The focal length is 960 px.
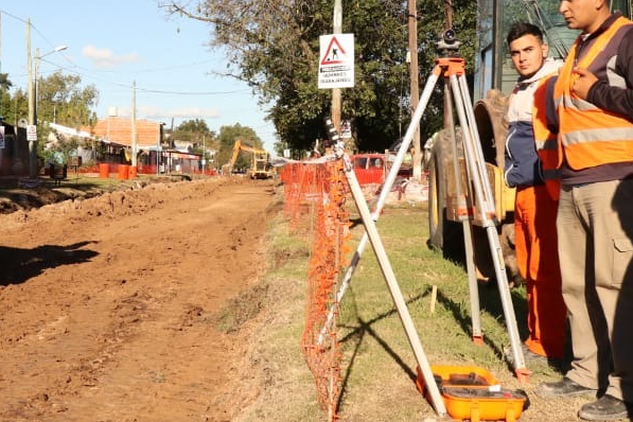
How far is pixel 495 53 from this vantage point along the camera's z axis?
950 centimetres

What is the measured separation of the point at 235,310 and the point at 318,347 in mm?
3690

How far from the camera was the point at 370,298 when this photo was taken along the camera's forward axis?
8.24 m

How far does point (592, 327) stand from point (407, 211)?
44.1 ft

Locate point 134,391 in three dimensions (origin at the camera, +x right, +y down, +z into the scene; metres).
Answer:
(-1.21, 1.20, 6.30)

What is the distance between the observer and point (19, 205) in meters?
24.2

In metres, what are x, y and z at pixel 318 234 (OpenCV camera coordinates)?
(0.01, 0.15, 6.26)

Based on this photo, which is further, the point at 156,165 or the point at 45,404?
the point at 156,165

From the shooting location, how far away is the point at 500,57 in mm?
9477

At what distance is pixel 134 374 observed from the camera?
6.75 m

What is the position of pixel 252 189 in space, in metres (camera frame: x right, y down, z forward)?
(-2.51, -0.85, 37.41)

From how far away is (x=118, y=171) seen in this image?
50197mm

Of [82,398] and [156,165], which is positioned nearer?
[82,398]

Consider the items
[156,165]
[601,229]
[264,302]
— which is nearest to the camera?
[601,229]

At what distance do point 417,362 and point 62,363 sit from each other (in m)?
2.92

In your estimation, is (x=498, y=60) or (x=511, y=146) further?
(x=498, y=60)

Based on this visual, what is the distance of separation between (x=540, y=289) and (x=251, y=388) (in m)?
1.90

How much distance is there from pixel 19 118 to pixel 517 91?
62.5 meters

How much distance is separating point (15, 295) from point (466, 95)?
615 cm

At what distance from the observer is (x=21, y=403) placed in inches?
232

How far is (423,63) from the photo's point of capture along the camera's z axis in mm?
34456

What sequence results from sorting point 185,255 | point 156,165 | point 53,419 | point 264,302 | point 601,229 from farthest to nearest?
1. point 156,165
2. point 185,255
3. point 264,302
4. point 53,419
5. point 601,229

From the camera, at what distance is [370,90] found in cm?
3321
